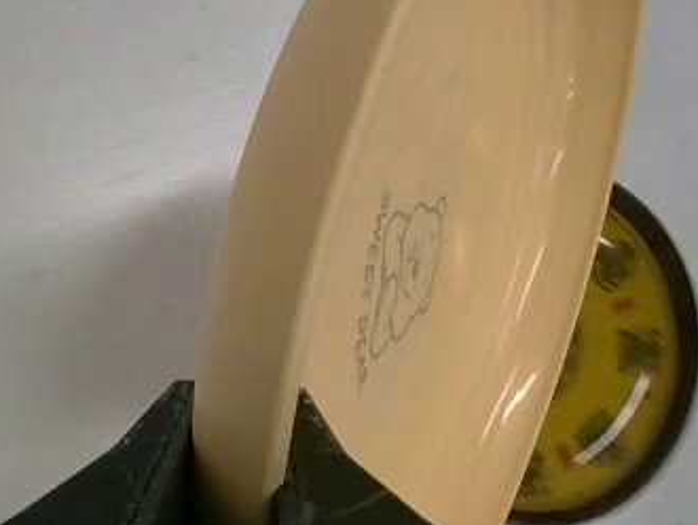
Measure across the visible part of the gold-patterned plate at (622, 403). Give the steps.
Actual span ≈ 12.5 cm
Edge pixels: (582, 519), (670, 242)
Span in pixels = √((670 - 582)² + (519 - 242)²) = 291 px
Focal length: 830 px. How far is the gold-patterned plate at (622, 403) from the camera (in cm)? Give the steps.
Distance from the camera = focal length · actual span / span in pixels = 830 · 12.5 / 291 = 35.7 cm
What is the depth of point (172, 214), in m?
0.335
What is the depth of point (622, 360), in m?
0.360
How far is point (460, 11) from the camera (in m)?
0.181
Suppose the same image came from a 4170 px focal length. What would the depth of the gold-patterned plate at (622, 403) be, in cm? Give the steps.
Distance from the camera = focal length · actual span / span in pixels = 4170 · 12.5 / 291 = 179.1 cm
